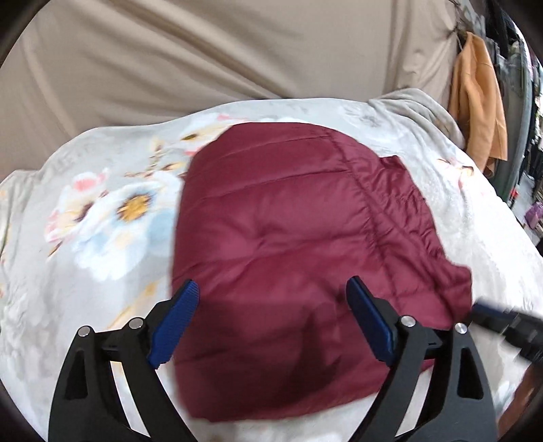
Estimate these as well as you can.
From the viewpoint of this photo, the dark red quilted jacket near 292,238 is 15 centimetres away.
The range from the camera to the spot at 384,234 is 15 centimetres.
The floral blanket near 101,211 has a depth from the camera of 27 centimetres.
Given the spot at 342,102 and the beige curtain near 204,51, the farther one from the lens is the spot at 342,102.
